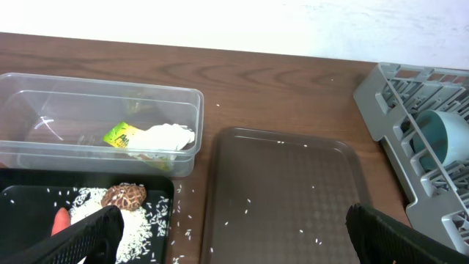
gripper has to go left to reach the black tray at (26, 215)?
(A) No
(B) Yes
(B) Yes
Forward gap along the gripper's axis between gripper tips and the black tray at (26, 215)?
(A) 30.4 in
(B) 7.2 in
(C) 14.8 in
(B) 7.2 in
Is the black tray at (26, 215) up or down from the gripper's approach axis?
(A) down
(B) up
(A) down
